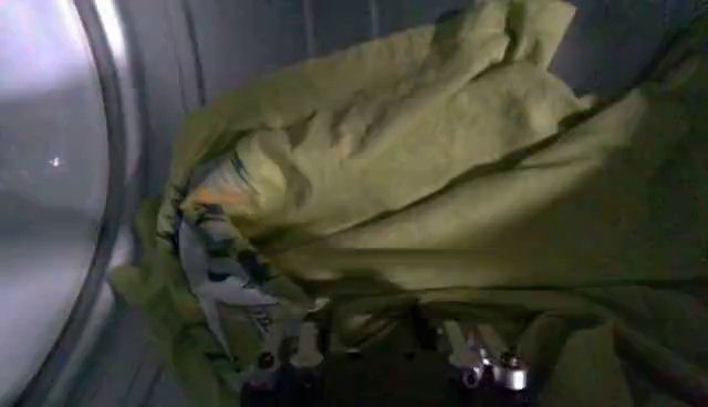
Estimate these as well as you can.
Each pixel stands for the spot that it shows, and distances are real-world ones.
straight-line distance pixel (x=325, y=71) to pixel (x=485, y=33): 3.6 in.
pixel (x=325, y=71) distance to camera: 8.0 in.
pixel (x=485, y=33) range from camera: 8.0 in.
